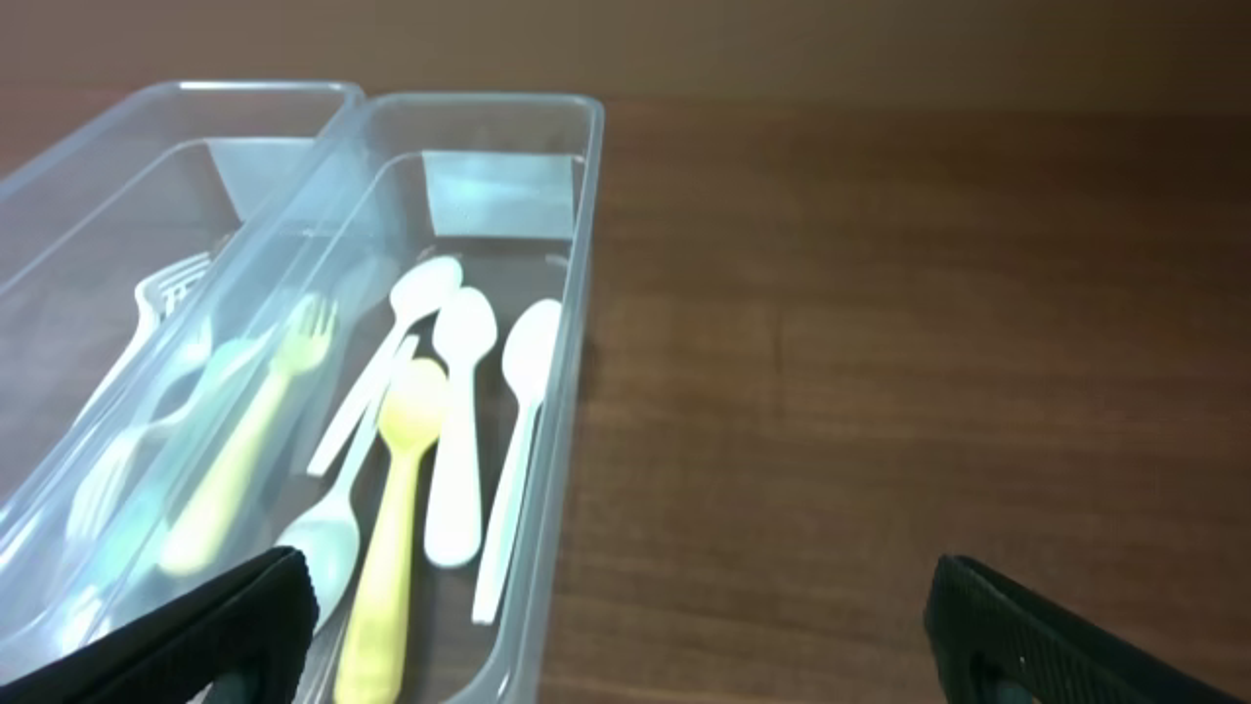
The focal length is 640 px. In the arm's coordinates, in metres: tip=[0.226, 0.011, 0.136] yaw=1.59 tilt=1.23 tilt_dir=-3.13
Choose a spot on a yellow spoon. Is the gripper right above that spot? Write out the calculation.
Yellow spoon: at (415, 403)
Going straight down, the gripper lands: below the image
Gap right in the image ≈ -0.097 m
Gap up in the image ≈ 0.155 m
Image right, in the arm's axes = (cos(yaw), sin(yaw)) = (cos(1.59), sin(1.59)) = (-0.019, 1.000)
Image up, in the arm's axes = (-sin(yaw), cos(yaw)) = (-1.000, -0.019)
Move = gap right * image right + gap up * image up = -0.097 * (-0.019, 1.000) + 0.155 * (-1.000, -0.019) = (-0.153, -0.100) m
New position = tip + move = (0.226, 0.011) + (-0.153, -0.100) = (0.073, -0.089) m
Distance to move = sqrt((-0.153)^2 + (-0.100)^2) = 0.183 m
Lined up (within 0.02 m)? 0.183 >= 0.02, so no
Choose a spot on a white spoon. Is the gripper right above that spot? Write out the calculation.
White spoon: at (466, 333)
Going straight down, the gripper lands: below the image
Gap right in the image ≈ -0.082 m
Gap up in the image ≈ 0.204 m
Image right, in the arm's axes = (cos(yaw), sin(yaw)) = (cos(1.59), sin(1.59)) = (-0.019, 1.000)
Image up, in the arm's axes = (-sin(yaw), cos(yaw)) = (-1.000, -0.019)
Move = gap right * image right + gap up * image up = -0.082 * (-0.019, 1.000) + 0.204 * (-1.000, -0.019) = (-0.202, -0.086) m
New position = tip + move = (0.226, 0.011) + (-0.202, -0.086) = (0.024, -0.075) m
Distance to move = sqrt((-0.202)^2 + (-0.086)^2) = 0.220 m
Lined up (within 0.02 m)? 0.220 >= 0.02, so no
